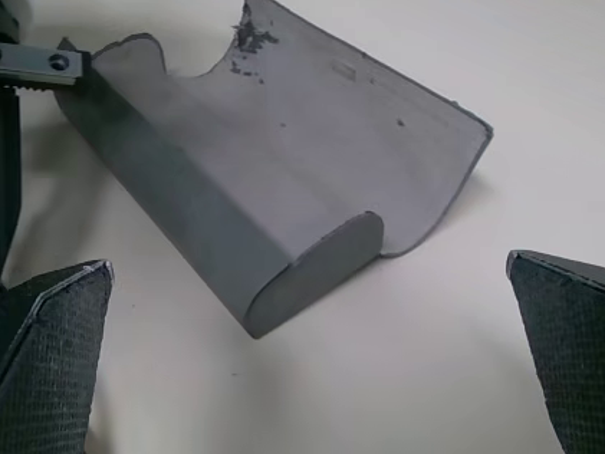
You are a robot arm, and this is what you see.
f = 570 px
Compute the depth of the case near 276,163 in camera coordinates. The camera is 24.5 centimeters from the case near 276,163.
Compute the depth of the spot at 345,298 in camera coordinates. The camera is 19.8 centimeters from the spot at 345,298.
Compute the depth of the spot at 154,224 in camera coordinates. The camera is 21.5 centimeters from the spot at 154,224.
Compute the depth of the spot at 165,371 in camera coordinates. The camera is 17.0 centimeters from the spot at 165,371.
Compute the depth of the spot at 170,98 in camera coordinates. The camera is 27.1 centimeters from the spot at 170,98.
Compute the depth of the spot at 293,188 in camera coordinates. The camera is 23.5 centimeters from the spot at 293,188.
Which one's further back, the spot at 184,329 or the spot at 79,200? That's the spot at 79,200.
